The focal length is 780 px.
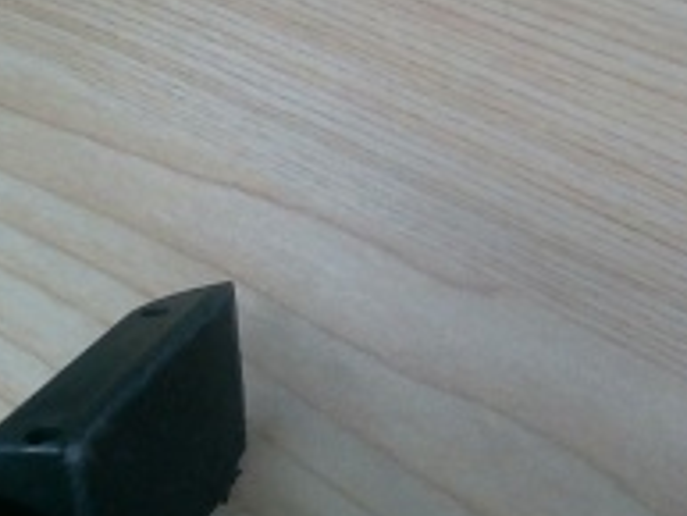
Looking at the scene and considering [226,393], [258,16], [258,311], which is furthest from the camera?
[258,16]

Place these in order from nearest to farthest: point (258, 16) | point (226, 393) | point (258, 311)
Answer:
point (226, 393)
point (258, 311)
point (258, 16)

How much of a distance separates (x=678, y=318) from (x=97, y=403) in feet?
0.25

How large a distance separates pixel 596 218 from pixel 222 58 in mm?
70

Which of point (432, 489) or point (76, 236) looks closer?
point (432, 489)

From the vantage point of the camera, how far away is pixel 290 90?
134mm

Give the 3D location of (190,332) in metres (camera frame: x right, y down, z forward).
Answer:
(-0.015, 0.008, 0.082)

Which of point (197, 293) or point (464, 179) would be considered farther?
point (464, 179)

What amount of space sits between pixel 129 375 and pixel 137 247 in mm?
53

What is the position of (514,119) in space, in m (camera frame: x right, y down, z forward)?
(0.028, -0.023, 0.124)

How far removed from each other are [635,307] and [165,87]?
8.6cm

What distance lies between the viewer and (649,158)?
0.12m

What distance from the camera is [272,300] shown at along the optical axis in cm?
11.4

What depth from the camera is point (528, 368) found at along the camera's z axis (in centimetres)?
10.2

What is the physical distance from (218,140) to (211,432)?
0.06 m

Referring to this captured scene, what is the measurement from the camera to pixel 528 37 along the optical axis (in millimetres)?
133

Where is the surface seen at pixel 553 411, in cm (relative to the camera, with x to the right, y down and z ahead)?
(2.8, 2.0, 9.9)

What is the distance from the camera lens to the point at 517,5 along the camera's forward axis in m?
0.14

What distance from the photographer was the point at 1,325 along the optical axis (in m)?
0.12

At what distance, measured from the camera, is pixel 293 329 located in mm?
111

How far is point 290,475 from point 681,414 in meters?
0.05

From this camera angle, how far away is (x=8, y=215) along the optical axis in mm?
128

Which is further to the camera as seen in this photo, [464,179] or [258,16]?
[258,16]
